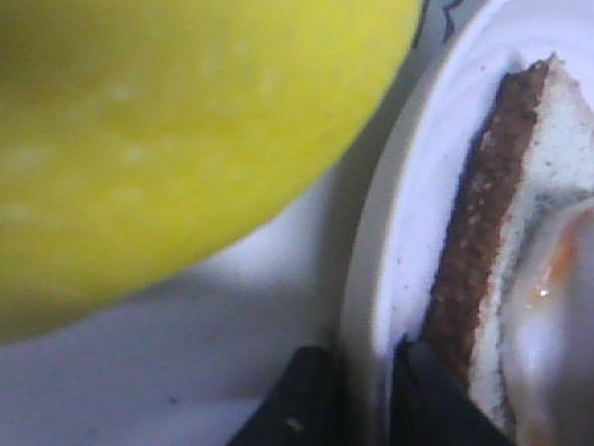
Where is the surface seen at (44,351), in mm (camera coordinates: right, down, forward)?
(-35, 18, 109)

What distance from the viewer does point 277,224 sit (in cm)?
13.7

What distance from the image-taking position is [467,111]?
6.37 inches

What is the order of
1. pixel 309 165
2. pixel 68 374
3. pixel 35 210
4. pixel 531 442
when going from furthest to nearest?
pixel 531 442, pixel 68 374, pixel 309 165, pixel 35 210

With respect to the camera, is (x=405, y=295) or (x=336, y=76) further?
(x=405, y=295)

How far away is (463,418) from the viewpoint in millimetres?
87

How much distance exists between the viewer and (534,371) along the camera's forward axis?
13.7 cm

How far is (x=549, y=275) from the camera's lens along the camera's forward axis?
14.1cm

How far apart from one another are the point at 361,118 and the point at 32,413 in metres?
0.062

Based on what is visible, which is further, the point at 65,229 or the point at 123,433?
the point at 123,433

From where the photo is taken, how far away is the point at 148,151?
2.55 inches

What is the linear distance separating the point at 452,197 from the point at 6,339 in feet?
0.337

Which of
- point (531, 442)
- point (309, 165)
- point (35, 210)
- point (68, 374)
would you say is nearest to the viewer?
point (35, 210)

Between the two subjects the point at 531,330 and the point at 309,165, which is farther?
the point at 531,330

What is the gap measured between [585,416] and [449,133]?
6.3 centimetres

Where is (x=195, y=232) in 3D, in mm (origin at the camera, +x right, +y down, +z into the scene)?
(-10, 1, 74)

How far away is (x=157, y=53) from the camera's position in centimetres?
6.3

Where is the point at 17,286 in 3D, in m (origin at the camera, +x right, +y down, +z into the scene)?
(-0.023, 0.005, 0.065)

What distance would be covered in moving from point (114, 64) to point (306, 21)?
2.2 centimetres

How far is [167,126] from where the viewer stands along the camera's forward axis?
0.214 feet

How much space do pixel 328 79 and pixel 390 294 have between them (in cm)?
4.7

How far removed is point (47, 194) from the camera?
0.061 meters
